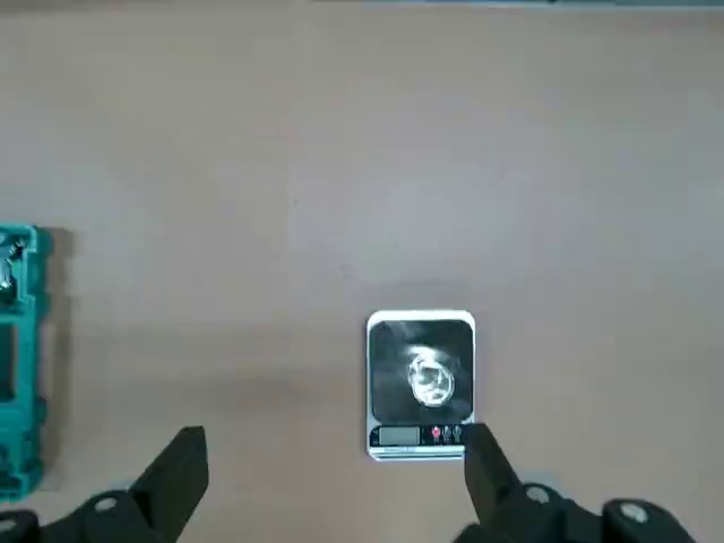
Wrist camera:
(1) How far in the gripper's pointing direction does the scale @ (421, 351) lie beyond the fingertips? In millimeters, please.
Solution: 425 millimeters
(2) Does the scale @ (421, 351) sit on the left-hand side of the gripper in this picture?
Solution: nope
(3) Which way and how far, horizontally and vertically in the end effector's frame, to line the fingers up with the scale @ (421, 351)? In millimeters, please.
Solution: right by 85 millimeters, down by 100 millimeters
